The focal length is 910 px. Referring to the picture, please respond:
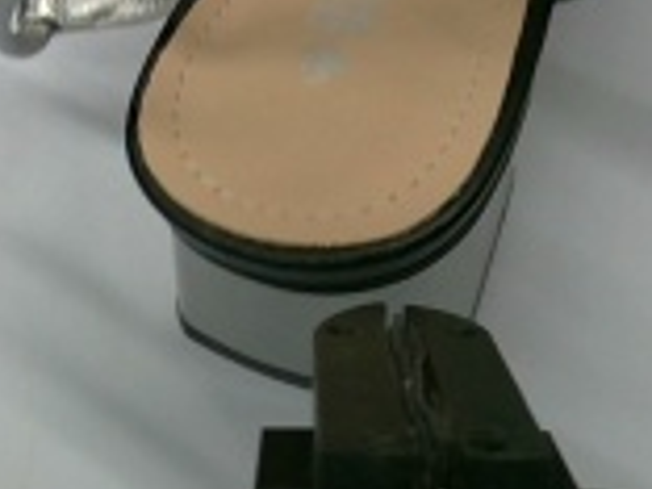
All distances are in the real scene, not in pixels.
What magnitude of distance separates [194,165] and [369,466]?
2.34 inches

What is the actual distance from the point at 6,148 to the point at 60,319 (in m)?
0.043

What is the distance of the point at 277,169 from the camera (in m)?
0.118

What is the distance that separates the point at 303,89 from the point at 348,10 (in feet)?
0.054

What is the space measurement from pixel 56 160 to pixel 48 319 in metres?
0.036

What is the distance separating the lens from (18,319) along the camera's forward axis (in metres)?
0.166

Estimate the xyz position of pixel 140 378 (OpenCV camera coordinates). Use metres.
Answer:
(-0.033, 0.024, 0.159)

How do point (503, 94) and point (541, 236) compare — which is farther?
point (541, 236)

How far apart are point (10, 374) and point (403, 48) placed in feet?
0.293

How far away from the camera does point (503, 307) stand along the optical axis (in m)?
0.166

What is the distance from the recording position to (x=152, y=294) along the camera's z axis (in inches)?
6.62

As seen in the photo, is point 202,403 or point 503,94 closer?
point 503,94

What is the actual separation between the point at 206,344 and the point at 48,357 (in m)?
0.029

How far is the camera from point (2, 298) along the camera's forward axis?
16.8cm

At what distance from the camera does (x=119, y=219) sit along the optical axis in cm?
17.7

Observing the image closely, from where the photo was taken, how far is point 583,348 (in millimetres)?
161

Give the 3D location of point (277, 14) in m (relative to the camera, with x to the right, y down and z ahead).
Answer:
(-0.007, -0.033, 0.134)

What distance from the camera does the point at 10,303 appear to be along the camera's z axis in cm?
16.8

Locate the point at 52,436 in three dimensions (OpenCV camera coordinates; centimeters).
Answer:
(-4.7, 3.3, 15.4)

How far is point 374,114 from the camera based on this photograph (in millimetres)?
123
